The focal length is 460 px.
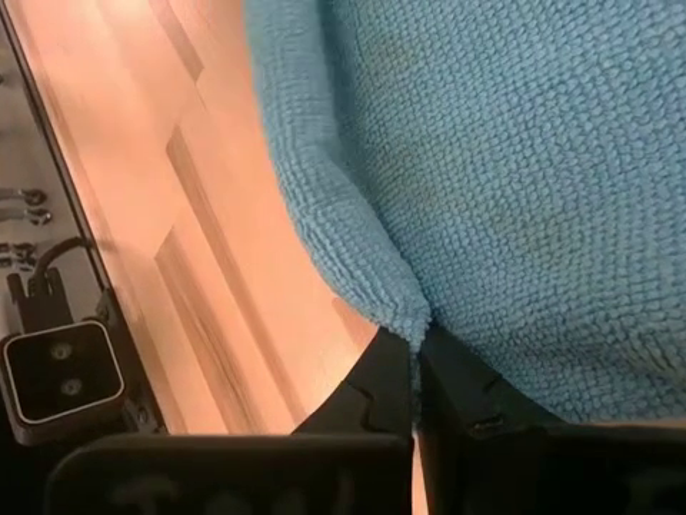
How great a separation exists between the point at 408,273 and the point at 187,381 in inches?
5.24

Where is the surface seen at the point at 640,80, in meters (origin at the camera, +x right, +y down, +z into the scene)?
(0.049, -0.029, 0.075)

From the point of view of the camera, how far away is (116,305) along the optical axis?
0.246 metres

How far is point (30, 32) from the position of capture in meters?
0.295

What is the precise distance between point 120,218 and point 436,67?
0.183 meters

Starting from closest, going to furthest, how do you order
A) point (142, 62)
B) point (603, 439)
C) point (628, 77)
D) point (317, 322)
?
point (603, 439)
point (628, 77)
point (317, 322)
point (142, 62)

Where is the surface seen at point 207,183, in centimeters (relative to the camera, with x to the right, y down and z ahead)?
(-4.9, -2.7, 17.0)

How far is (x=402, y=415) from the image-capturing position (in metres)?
0.064

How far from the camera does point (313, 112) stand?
11.7 centimetres

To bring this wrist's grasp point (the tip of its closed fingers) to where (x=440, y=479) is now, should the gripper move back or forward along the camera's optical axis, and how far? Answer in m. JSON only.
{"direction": "back", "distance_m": 0.034}

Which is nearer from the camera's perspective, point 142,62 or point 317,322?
point 317,322

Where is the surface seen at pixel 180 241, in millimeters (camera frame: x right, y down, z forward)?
(-65, -7, 189)

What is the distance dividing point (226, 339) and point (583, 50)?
143mm

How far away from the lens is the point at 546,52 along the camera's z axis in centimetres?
8.5

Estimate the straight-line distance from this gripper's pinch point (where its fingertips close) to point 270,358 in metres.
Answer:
0.062

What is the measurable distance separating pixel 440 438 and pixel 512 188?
0.050 metres

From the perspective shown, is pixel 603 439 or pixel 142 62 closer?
pixel 603 439

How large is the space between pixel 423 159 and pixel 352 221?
22 mm

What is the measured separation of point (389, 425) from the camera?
0.061 m

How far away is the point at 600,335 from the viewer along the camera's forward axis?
0.265ft

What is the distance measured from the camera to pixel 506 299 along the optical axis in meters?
0.092

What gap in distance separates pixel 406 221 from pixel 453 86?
1.23 inches

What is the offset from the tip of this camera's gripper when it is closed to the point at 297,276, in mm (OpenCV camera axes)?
(-27, -13, 36)

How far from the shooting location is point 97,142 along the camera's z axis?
0.782 feet

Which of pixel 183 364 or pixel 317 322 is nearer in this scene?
pixel 317 322

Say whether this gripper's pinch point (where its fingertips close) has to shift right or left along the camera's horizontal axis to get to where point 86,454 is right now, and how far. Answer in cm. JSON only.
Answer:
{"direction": "left", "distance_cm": 3.3}

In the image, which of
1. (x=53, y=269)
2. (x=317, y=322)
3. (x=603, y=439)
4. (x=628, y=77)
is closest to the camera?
(x=603, y=439)
